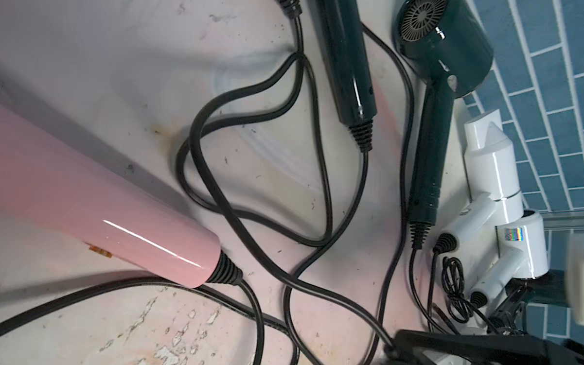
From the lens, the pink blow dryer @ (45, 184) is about 0.13 m away.
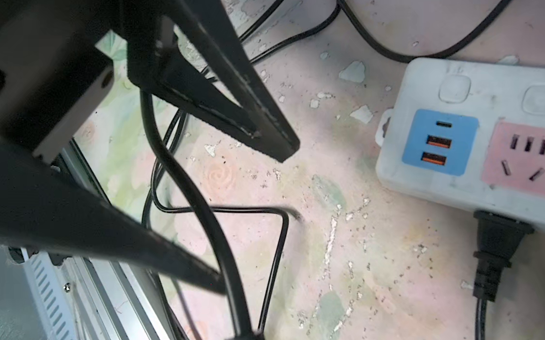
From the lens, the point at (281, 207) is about 0.27 m away.
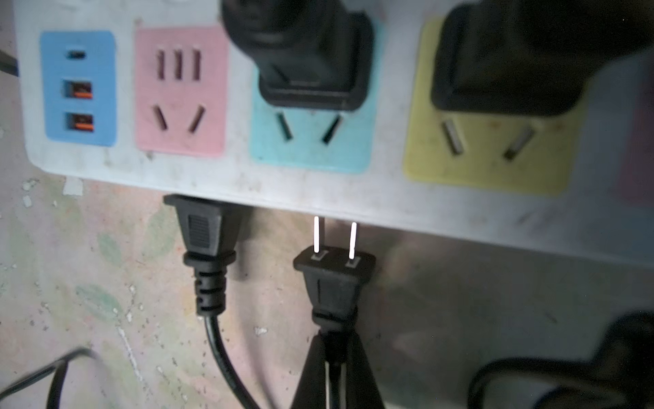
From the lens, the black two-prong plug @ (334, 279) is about 0.08 m away.
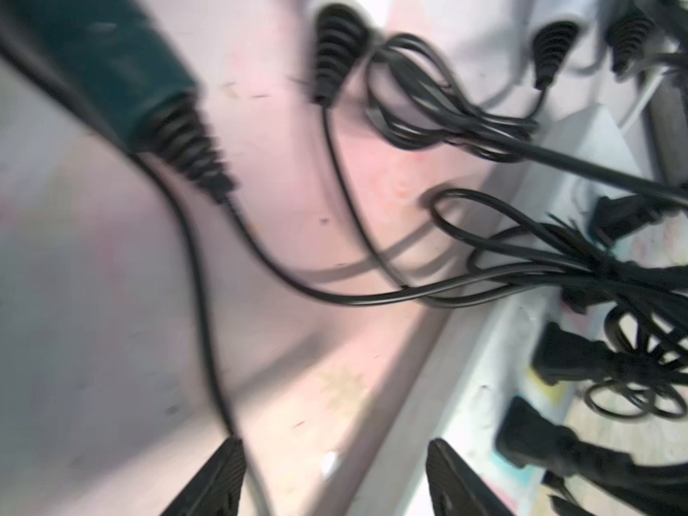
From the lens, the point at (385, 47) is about 0.14 m away.
